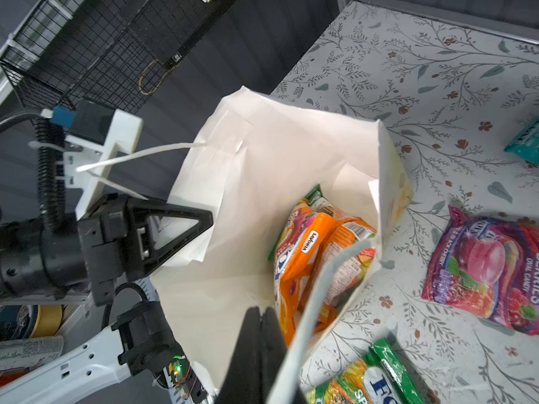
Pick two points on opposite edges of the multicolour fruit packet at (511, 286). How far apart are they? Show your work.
True span ≈ 11.8 cm
Edge pixels: (505, 326), (523, 222)
Span in the image = sqrt((523 - 505)^2 + (326 - 222)^2) = 106 px
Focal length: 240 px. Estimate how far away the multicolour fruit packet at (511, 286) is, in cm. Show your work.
Depth = focal length * true span / span in the image = 240 * 11.8 / 106 = 26.7 cm
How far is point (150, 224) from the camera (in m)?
0.224
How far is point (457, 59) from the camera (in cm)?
42.4
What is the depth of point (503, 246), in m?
0.289
